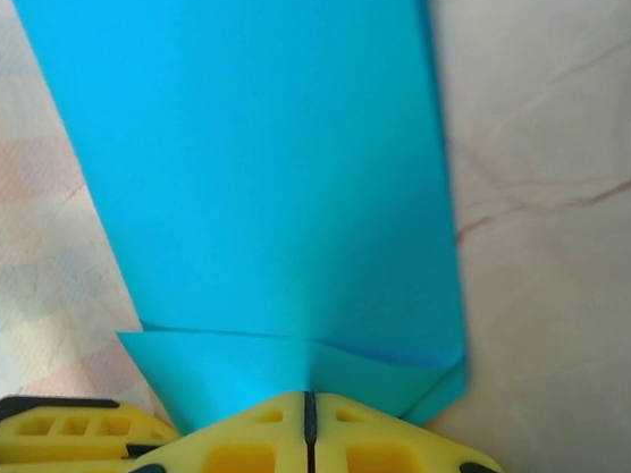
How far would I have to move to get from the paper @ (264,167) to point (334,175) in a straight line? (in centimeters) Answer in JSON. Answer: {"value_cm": 1.5}
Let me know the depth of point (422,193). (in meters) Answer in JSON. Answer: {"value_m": 0.062}
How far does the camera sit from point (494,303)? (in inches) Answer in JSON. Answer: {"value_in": 2.4}
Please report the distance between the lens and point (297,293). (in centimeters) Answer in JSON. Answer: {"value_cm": 8.4}
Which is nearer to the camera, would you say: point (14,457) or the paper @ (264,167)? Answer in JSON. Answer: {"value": "paper @ (264,167)"}
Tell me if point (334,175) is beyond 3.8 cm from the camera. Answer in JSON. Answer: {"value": true}
